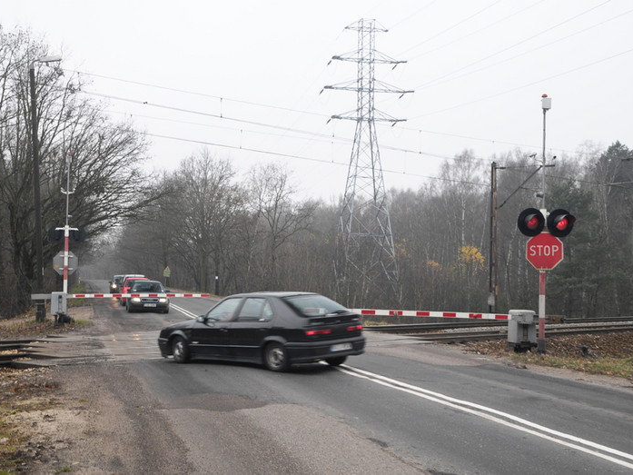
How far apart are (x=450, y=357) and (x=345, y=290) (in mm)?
26382

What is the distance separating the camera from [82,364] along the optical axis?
11.9m

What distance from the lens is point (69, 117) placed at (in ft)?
115

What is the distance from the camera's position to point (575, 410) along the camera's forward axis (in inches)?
318

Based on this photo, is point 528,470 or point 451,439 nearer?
point 528,470

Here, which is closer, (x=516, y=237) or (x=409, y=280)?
(x=409, y=280)

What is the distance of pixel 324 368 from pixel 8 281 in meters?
40.8

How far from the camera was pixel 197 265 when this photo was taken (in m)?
69.9

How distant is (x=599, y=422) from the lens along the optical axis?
7.45 metres

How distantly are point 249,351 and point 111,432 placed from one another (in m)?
4.64

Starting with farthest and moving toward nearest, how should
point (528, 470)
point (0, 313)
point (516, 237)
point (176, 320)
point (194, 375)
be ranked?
point (516, 237) > point (0, 313) > point (176, 320) > point (194, 375) > point (528, 470)

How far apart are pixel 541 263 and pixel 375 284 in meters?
25.6

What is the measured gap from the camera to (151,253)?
7122 centimetres

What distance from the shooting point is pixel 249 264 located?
5873cm

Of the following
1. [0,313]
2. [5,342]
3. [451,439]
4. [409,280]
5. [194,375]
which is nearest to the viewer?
[451,439]

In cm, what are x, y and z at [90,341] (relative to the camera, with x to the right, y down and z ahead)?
(-619, 286, 1644)

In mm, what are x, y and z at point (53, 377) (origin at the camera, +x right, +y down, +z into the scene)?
(-4599, 2443, 10467)

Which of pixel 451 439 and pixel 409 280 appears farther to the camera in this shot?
pixel 409 280

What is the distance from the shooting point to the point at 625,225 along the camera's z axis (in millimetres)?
55808

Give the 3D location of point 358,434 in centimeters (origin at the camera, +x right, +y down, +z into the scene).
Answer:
(45, 214, 659)

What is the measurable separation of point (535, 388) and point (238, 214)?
51.8 meters

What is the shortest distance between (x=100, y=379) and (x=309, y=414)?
4418 millimetres

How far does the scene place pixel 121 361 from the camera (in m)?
12.5
